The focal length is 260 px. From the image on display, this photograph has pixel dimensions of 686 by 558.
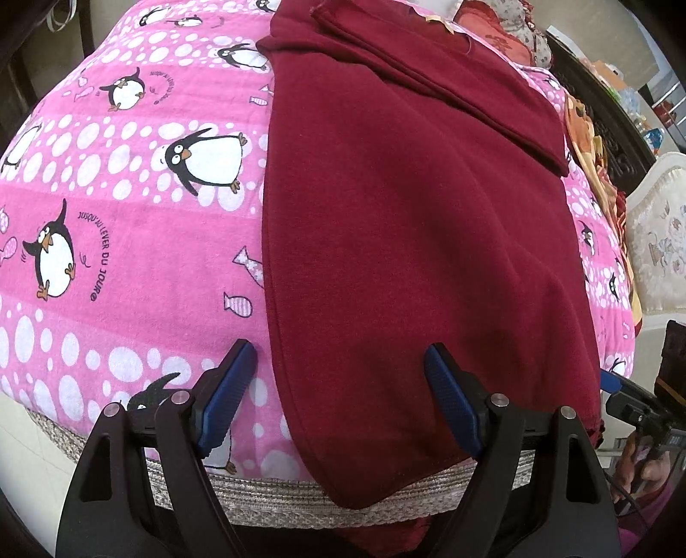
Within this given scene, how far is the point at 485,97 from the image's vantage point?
0.696 ft

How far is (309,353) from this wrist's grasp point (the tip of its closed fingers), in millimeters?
22

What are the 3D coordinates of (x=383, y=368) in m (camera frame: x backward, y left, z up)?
(-0.117, -0.020, -0.040)

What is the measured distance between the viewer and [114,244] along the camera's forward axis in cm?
10.0

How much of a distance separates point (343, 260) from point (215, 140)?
0.11m

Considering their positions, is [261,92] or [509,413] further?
[261,92]

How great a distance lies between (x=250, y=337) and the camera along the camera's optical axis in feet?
0.38

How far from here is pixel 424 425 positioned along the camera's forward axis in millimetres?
114

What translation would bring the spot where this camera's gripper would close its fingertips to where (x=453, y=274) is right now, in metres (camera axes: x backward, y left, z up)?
(-0.003, -0.062, 0.038)

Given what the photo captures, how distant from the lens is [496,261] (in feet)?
0.42

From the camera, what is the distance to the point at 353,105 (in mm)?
146

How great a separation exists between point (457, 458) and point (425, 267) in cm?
10.9

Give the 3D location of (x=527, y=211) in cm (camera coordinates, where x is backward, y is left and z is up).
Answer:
(-18.4, -16.5, 6.1)

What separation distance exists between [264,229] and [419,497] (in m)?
0.18

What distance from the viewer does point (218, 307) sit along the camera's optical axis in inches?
4.45

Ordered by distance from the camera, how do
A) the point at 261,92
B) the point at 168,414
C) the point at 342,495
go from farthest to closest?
1. the point at 261,92
2. the point at 342,495
3. the point at 168,414

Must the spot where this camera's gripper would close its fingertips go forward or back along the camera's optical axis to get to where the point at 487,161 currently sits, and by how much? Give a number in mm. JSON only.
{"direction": "forward", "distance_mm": 57}

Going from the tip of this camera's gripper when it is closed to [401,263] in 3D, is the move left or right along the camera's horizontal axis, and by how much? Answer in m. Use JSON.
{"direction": "right", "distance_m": 0.031}

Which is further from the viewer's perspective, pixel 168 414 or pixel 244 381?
pixel 244 381

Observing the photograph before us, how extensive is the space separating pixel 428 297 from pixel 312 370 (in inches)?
2.69

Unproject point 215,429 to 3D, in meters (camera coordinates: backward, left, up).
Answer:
(-0.067, 0.039, -0.047)

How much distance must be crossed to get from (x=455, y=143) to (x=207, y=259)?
20.0 cm

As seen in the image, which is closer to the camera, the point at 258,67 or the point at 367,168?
the point at 367,168

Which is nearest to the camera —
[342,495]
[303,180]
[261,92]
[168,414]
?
[168,414]

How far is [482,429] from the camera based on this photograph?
6.3cm

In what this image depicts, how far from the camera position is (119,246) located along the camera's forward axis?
101mm

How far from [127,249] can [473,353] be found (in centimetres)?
19.3
